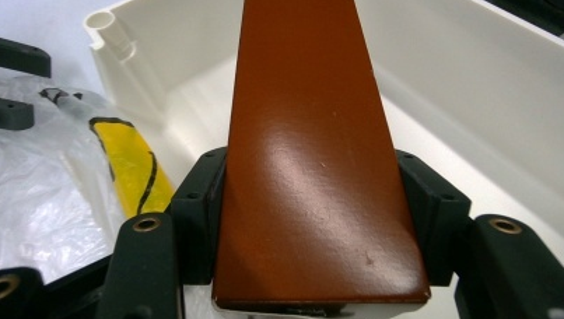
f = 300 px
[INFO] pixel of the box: (312,144)
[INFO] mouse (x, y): Mouse not visible.
